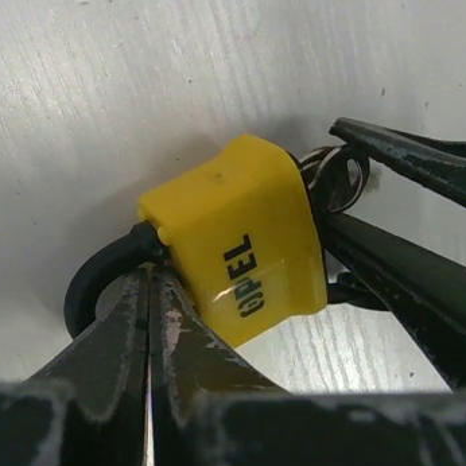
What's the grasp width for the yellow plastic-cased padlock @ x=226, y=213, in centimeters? 3.4 cm.
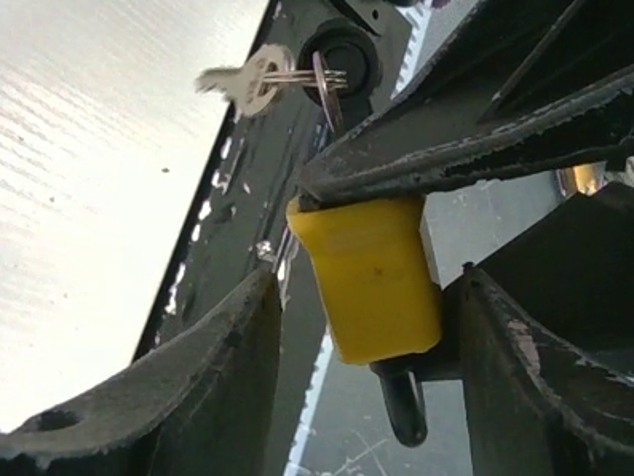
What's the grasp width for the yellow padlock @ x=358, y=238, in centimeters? 2.2 cm.
